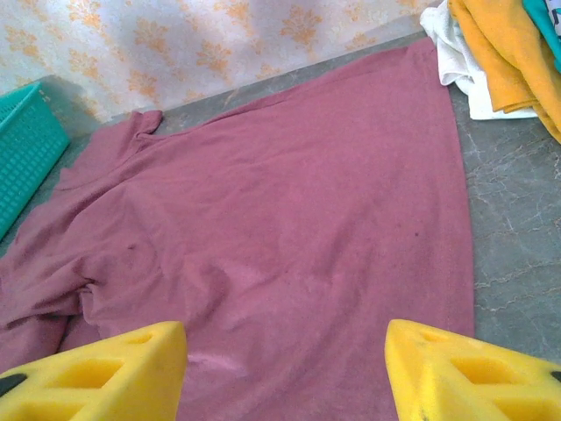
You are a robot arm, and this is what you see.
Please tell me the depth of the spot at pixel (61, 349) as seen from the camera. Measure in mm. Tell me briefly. 328 millimetres or so.
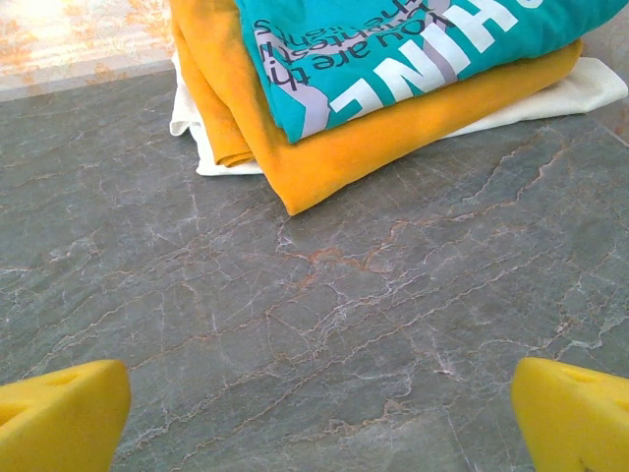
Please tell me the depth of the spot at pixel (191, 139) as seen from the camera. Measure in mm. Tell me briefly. 285 millimetres or so.
